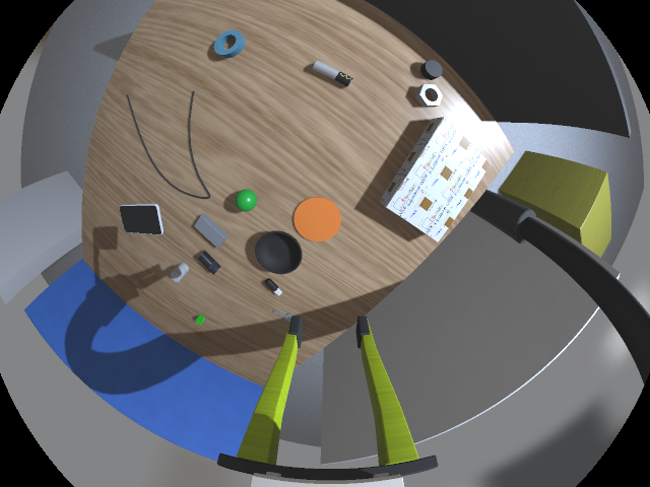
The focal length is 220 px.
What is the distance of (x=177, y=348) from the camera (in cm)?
57.1

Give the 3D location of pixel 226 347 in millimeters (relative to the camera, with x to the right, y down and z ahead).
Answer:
(-303, 322, 574)

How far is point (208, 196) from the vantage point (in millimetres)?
373

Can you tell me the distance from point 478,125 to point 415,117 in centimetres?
13.9

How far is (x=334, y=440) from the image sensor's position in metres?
0.573

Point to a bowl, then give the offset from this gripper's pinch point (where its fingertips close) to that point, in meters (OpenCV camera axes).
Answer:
(278, 252), offset (-0.093, -0.034, 0.288)

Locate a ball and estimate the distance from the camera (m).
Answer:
(246,200), 0.339 m

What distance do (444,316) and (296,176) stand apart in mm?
595

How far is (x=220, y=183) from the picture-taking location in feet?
1.189

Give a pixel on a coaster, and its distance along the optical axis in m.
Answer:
(317, 219), 0.388 m

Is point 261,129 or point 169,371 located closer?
point 261,129

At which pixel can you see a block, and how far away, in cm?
(210, 230), 38.6 cm

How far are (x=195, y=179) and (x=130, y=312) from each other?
592 millimetres

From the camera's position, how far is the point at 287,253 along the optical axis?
1.375 feet

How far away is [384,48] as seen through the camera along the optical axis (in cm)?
25.2

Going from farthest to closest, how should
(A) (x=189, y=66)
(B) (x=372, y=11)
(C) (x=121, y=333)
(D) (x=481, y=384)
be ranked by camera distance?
(C) (x=121, y=333)
(D) (x=481, y=384)
(A) (x=189, y=66)
(B) (x=372, y=11)

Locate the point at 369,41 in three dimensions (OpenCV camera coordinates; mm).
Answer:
(74, -340, 248)

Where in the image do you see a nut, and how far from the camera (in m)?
(434, 93), 0.277 m

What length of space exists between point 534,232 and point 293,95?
0.555 meters

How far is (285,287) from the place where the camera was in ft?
1.512

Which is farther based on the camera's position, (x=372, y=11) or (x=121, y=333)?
(x=121, y=333)

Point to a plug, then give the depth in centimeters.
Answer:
[272, 286], 44.4 centimeters

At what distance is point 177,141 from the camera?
322mm
